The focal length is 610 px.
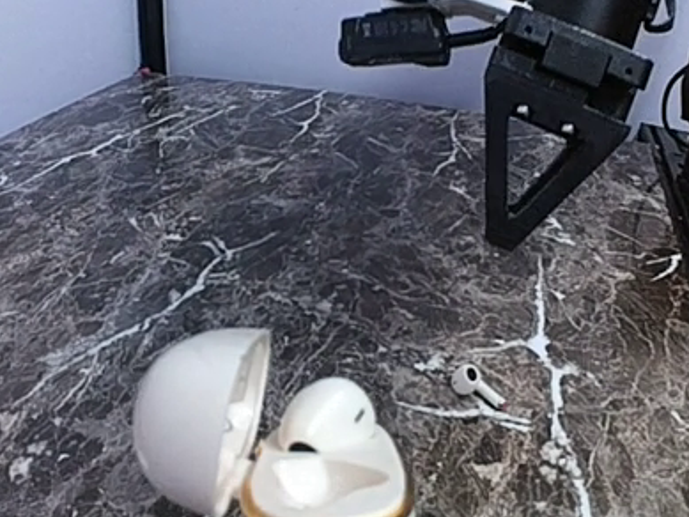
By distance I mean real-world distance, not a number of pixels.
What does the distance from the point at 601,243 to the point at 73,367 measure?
38.8cm

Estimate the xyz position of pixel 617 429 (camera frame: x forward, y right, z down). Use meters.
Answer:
(0.289, 0.143, 0.091)

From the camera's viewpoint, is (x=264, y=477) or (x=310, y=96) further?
(x=310, y=96)

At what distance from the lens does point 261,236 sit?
44.6 centimetres

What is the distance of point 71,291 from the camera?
0.376 metres

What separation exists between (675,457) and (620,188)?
1.093ft

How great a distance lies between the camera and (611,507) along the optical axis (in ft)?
0.815

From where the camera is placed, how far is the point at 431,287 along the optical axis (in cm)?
39.8

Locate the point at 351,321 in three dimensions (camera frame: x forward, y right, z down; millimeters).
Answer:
(365, 4, 38)

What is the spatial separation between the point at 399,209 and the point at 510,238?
22.1cm

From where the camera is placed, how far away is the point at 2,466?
0.251 metres

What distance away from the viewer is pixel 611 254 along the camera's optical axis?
438mm

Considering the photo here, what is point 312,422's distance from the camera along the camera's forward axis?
0.304ft

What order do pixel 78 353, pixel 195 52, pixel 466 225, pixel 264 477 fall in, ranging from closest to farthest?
pixel 264 477 < pixel 78 353 < pixel 466 225 < pixel 195 52

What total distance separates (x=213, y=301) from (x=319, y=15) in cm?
55.3

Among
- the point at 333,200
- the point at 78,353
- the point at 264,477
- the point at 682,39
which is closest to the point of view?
the point at 264,477

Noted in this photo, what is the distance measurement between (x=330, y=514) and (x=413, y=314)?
308 millimetres

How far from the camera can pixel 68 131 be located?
62.7cm

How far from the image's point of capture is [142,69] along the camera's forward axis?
0.860m

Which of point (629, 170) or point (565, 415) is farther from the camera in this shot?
point (629, 170)

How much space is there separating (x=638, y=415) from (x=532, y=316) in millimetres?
98

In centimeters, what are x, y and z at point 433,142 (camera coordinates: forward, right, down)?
(61.8, 9.2, -12.0)

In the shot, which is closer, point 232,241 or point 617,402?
point 617,402
